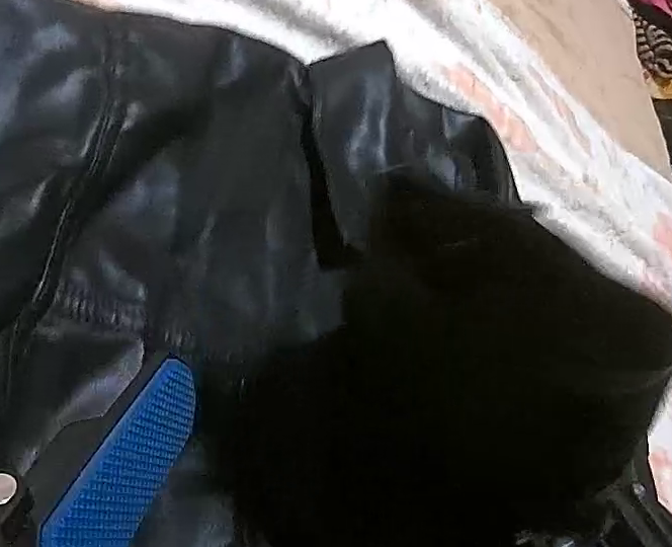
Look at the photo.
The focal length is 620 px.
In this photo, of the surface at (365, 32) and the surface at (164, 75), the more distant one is the surface at (365, 32).
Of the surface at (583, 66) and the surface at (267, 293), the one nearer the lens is the surface at (267, 293).
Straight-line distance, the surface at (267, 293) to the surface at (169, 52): 11.1 centimetres.
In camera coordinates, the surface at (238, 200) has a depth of 27.1 centimetres.
